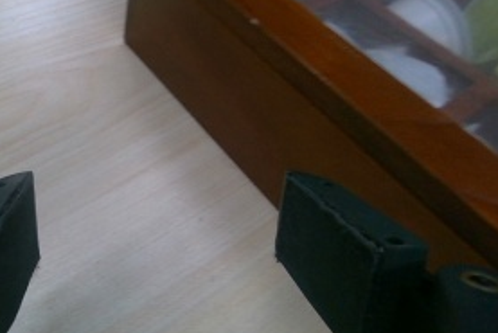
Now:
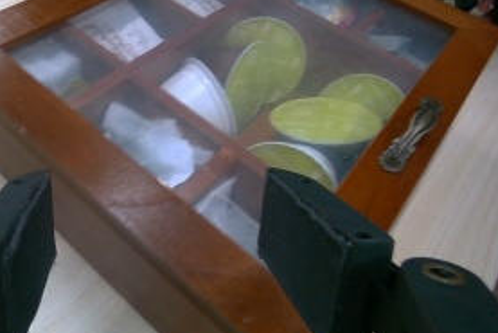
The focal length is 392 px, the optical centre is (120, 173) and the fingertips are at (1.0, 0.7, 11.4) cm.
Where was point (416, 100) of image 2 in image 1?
out of view
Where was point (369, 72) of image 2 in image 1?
out of view
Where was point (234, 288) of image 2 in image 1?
out of view
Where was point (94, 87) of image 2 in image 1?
out of view
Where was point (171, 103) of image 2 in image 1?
[404, 27]
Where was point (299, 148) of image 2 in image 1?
out of view
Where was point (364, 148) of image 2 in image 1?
out of view
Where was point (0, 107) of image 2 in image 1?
out of view
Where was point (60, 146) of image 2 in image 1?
[299, 42]
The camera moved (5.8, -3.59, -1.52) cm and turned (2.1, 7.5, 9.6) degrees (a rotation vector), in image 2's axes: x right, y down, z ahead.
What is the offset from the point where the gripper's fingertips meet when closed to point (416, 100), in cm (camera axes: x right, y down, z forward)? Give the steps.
In image 1: out of view, so can't triangulate
Depth ≈ 19.1 cm
Right of the camera ≈ 14.6 cm
Down from the camera ≈ -3.6 cm
Offset = (right, down, depth) − fingertips = (14.6, -3.6, 19.1) − (1.0, 0.7, 11.4) = (13.6, -4.3, 7.7) cm
If I closed now, would that point be between the fingertips? no
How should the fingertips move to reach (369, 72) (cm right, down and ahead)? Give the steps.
In image 1: out of view, so can't triangulate
Depth ≈ 21.6 cm
Right of the camera ≈ 13.9 cm
Down from the camera ≈ -5.6 cm
Offset = (right, down, depth) − fingertips = (13.9, -5.6, 21.6) − (1.0, 0.7, 11.4) = (12.9, -6.3, 10.2) cm
If I closed now, would that point be between the fingertips? no
